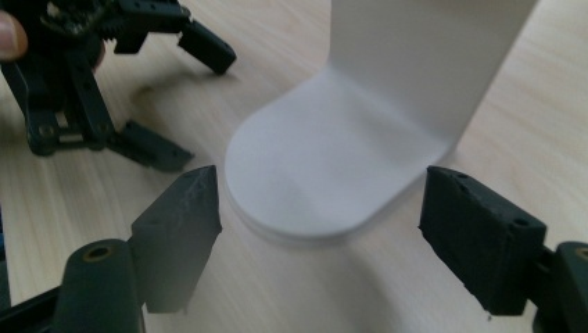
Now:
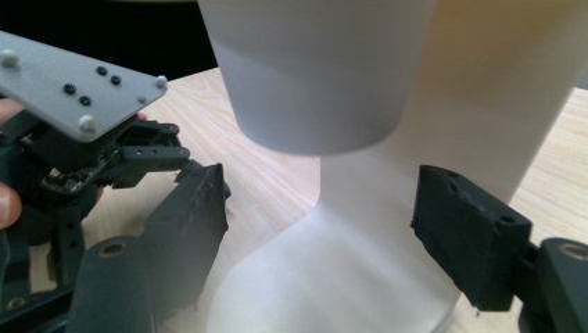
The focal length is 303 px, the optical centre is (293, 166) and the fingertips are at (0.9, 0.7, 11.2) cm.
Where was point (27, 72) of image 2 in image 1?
out of view
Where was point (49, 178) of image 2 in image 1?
[47, 16]
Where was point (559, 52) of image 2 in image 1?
out of view
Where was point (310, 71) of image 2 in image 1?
out of view
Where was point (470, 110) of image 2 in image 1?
out of view
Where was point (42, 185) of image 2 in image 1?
[41, 23]
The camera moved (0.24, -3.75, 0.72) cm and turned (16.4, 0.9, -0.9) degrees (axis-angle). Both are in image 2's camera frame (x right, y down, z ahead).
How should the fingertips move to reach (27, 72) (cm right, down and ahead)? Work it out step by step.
Same point in image 1: out of view, so can't triangulate
Depth by eye ≈ 12.8 cm
Right of the camera ≈ -11.4 cm
Down from the camera ≈ -4.0 cm
From the fingertips = (right, down, depth) − fingertips = (-11.4, -4.0, 12.8) − (0.9, 0.7, 11.2) = (-12.3, -4.7, 1.6) cm
Between the fingers? no
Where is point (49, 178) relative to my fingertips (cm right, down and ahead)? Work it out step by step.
Same point in image 1: (47, 16)
Lens distortion: small
With the camera's turn undone = (47, 16) rotated by (-16.4, -0.9, 0.9) degrees = (64, 108)
Disparity in y = 108 − 178 = -70 px
Pixels from centre = 108 − 166 = -58 px
Depth = (focal length × move down − pixels from centre × move ahead) / disparity = (303 × (-3.75) − (-58) × 0.72) / (-70) = (-1136.25 − (-41.76)) / (-70) = -1094.49 / (-70) = 15.6 cm
Right of the camera ≈ -12.7 cm
Down from the camera ≈ 0.6 cm
From the fingertips = (right, down, depth) − fingertips = (-12.7, 0.6, 15.6) − (0.9, 0.7, 11.2) = (-13.6, -0.1, 4.4) cm
Between the fingers? no
